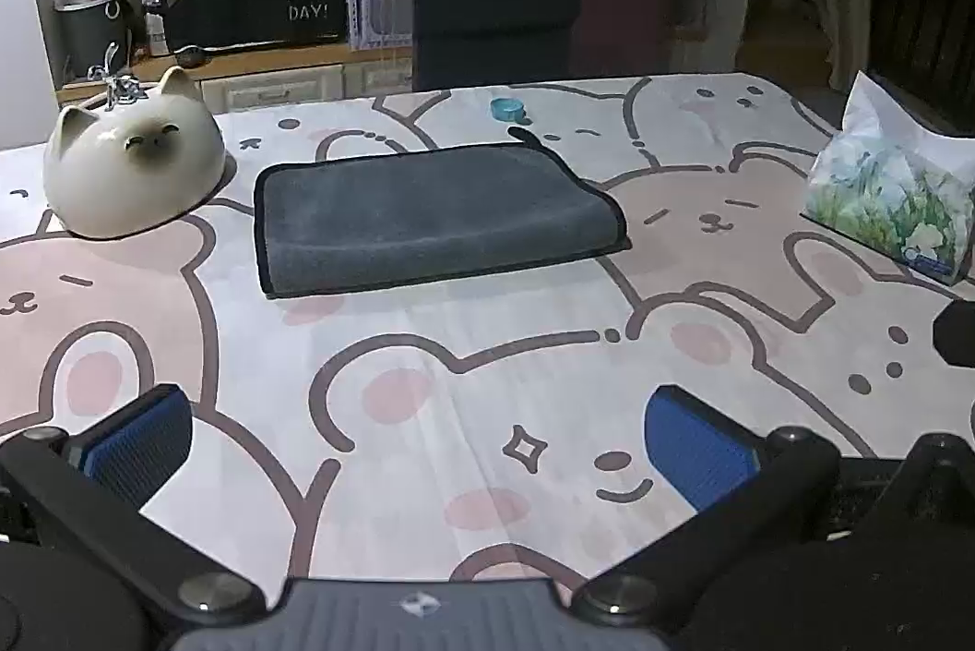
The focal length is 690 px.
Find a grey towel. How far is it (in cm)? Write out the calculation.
Pixel: (434, 215)
Edge pixels: (254, 240), (597, 186)
Apparent size = sqrt((597 - 254)^2 + (240 - 186)^2) = 347 px
Real size ≈ 31.0 cm
Distance = focal length * real size / apparent size = 690 * 31.0 / 347 = 61.6 cm
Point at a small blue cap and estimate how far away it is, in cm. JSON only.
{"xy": [508, 109], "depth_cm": 77.9}
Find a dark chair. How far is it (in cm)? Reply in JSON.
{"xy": [494, 1], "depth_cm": 140.2}
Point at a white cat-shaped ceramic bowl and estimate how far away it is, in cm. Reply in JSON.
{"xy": [132, 167], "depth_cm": 56.2}
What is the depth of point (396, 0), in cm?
223.0
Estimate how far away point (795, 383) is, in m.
0.44
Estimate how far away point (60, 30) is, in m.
2.08
